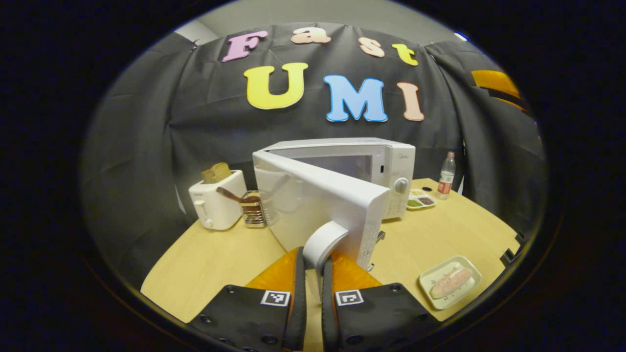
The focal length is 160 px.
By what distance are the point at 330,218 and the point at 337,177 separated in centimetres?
4.4

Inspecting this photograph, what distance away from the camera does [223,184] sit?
453mm

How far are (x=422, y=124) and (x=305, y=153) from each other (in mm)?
888

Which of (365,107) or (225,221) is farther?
(365,107)

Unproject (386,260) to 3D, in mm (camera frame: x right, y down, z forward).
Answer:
(178, 227, 301)

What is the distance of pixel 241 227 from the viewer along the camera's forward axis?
48.2 cm

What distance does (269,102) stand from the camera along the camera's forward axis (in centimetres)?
69.7

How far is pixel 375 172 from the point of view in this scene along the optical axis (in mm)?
416

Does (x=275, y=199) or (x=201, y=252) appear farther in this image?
(x=201, y=252)

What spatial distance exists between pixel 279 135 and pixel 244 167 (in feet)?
0.872

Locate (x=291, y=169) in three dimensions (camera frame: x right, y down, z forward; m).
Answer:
(-0.028, -0.013, 0.194)

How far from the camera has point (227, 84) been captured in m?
0.613

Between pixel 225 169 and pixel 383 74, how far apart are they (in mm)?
1060

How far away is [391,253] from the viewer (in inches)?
12.73

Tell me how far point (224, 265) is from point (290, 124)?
737 mm

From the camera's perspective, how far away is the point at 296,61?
63.1 cm

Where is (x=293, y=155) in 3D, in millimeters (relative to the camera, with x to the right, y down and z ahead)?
(-50, -66, 386)

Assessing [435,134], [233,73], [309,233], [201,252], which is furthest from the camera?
[435,134]

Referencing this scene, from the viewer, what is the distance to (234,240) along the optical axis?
0.409 m

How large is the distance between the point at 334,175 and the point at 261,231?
42.0 cm

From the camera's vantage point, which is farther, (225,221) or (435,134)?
(435,134)

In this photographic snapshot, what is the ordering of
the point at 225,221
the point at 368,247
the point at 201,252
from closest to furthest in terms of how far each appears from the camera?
1. the point at 368,247
2. the point at 201,252
3. the point at 225,221

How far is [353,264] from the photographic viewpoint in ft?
0.342
